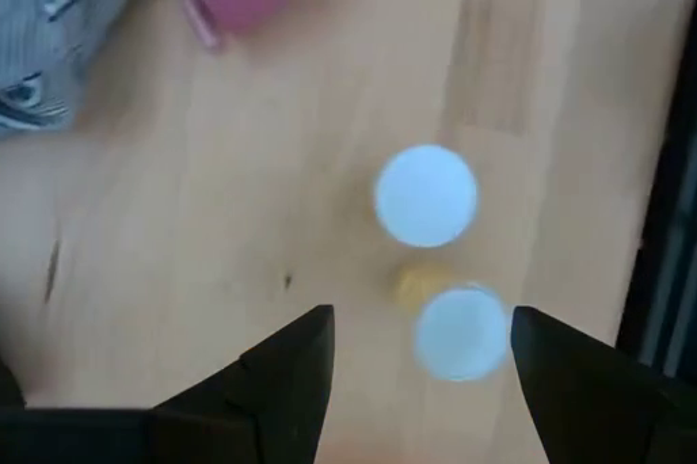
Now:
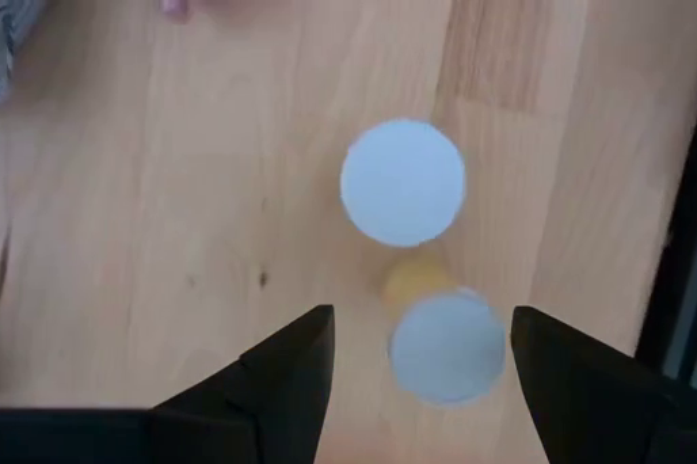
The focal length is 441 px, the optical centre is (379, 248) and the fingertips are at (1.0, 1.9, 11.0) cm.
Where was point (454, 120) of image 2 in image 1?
[458, 142]
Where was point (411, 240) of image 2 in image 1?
[433, 241]
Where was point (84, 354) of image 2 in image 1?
[121, 354]
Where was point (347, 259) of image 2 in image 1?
[365, 263]
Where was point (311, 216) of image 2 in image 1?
[332, 225]
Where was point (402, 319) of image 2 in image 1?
[420, 314]
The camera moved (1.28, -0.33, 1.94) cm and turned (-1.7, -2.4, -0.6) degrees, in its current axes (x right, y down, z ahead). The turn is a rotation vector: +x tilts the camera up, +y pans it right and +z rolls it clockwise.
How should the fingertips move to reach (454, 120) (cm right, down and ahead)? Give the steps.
In image 1: (458, 142)
Lens distortion: small
With the camera's turn undone = (458, 142) rotated by (1.7, 2.4, 0.6) degrees = (479, 128)
Parallax in x = 479 - 454 = 25 px
Pixels from centre = 479 - 379 = 100 px
Depth = (focal length × move right - pixels from centre × move ahead) / parallax = (441 × 1.28 - 100 × 1.94) / 25 = (564.48 - 194) / 25 = 370.48 / 25 = 14.8 cm
Right of the camera = (x - centre x) × depth / focal length = (454 - 379) × 14.8 / 441 = 2.5 cm
Down from the camera = (y - centre y) × depth / focal length = (120 - 248) × 14.8 / 441 = -4.3 cm
Offset = (right, down, depth) - fingertips = (2.5, -4.3, 14.8) - (1.0, 1.9, 11.0) = (1.5, -6.2, 3.8) cm
Is that point where the fingertips would close? no
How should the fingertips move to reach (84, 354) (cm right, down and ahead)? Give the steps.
In image 1: (121, 354)
Lens distortion: small
With the camera's turn undone = (121, 354) rotated by (1.7, 2.4, 0.6) degrees = (146, 335)
Parallax in x = 146 - 84 = 62 px
Pixels from centre = 146 - 379 = -233 px
Depth = (focal length × move right - pixels from centre × move ahead) / parallax = (441 × 1.28 - (-233) × 1.94) / 62 = (564.48 - (-452.02)) / 62 = 1016.5 / 62 = 16.4 cm
Right of the camera ≈ -11.1 cm
Down from the camera ≈ 4.0 cm
Offset = (right, down, depth) - fingertips = (-11.1, 4.0, 16.4) - (1.0, 1.9, 11.0) = (-12.1, 2.1, 5.4) cm
Is that point where the fingertips would close? no
